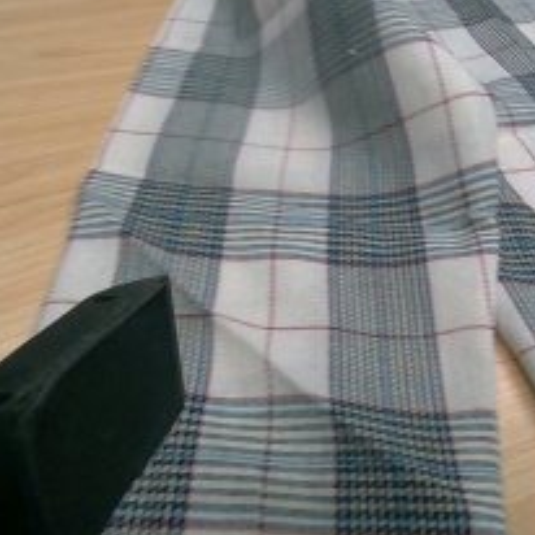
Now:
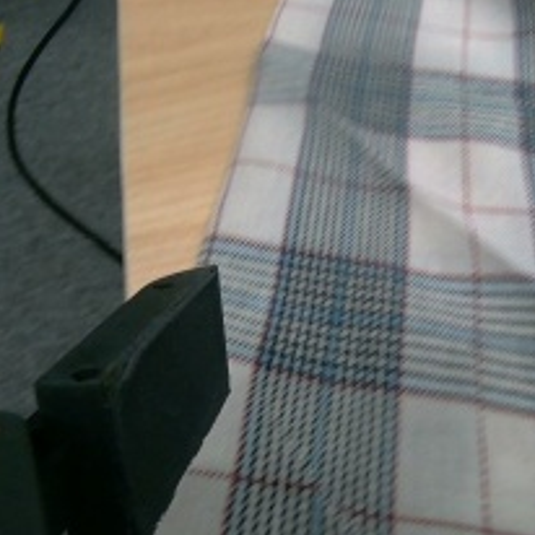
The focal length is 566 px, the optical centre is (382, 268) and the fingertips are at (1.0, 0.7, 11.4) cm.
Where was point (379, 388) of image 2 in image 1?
[164, 525]
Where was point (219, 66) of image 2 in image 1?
[45, 199]
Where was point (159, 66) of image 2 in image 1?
out of view
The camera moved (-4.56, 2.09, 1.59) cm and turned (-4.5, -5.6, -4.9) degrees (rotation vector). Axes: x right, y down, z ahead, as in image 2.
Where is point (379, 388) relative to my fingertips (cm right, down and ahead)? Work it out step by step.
Match in image 1: (164, 525)
Lens distortion: small
Corrected for the turn = (164, 525) rotated by (4.5, 5.6, 4.9) degrees = (213, 450)
Disparity in x = 213 − 379 = -166 px
Pixels from centre = 213 − 382 = -169 px
Depth = (focal length × move right − pixels from centre × move ahead) / disparity = (566 × (-4.56) − (-169) × 1.59) / (-166) = (-2580.96 − (-268.71)) / (-166) = -2312.25 / (-166) = 13.9 cm
Right of the camera = (x − centre x) × depth / focal length = (379 − 382) × 13.9 / 566 = -0.1 cm
Down from the camera = (y − centre y) × depth / focal length = (388 − 268) × 13.9 / 566 = 2.9 cm
Offset = (right, down, depth) − fingertips = (-0.1, 2.9, 13.9) − (1.0, 0.7, 11.4) = (-1.1, 2.2, 2.5) cm
Would closing now pinch that exact spot? no
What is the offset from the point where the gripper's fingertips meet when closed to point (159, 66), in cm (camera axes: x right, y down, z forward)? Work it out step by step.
Match in image 1: out of view, so can't triangulate
Depth by eye ≈ 20.4 cm
Right of the camera = (x − centre x) × depth / focal length = (159 − 382) × 20.4 / 566 = -8.0 cm
Down from the camera = (y − centre y) × depth / focal length = (66 − 268) × 20.4 / 566 = -7.3 cm
Offset = (right, down, depth) − fingertips = (-8.0, -7.3, 20.4) − (1.0, 0.7, 11.4) = (-9.0, -8.0, 9.0) cm
Would closing now pinch that exact spot? no
